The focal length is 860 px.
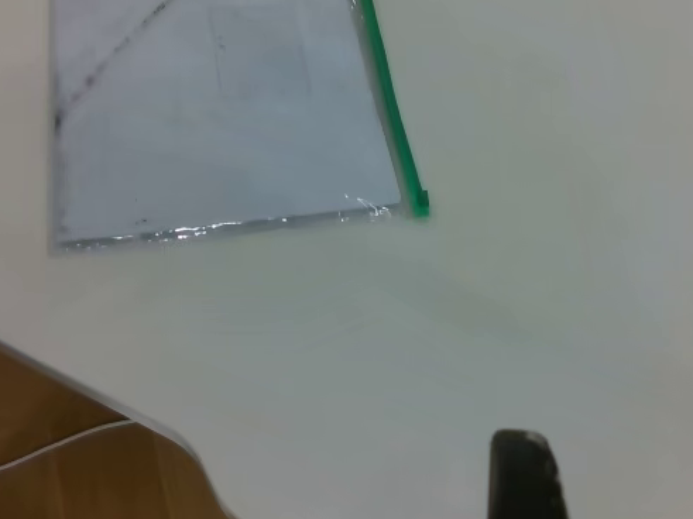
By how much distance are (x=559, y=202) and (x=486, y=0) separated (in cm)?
19.5

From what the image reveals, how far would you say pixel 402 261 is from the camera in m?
0.54

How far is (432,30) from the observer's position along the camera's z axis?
0.65m

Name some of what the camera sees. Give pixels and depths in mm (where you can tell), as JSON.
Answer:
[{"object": "bag", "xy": [216, 92], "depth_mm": 605}, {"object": "white cable", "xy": [31, 456]}]

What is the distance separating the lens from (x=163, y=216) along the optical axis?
550 millimetres

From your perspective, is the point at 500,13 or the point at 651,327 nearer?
the point at 651,327

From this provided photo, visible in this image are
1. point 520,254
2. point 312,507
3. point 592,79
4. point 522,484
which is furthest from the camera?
point 592,79

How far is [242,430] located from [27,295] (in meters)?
0.15

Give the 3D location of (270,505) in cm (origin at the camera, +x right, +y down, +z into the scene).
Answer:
(-4.0, 13.1, 45.9)

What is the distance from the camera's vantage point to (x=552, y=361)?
1.686 ft

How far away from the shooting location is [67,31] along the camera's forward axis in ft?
2.05

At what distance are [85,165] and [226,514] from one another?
248 mm

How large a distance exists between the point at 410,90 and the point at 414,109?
0.056 feet

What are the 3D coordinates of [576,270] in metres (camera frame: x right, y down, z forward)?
(0.148, 0.007, 0.550)

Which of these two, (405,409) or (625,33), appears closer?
(405,409)

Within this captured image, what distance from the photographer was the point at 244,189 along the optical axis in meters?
0.56

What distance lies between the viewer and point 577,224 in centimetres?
56.8

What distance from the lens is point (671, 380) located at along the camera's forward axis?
513 millimetres
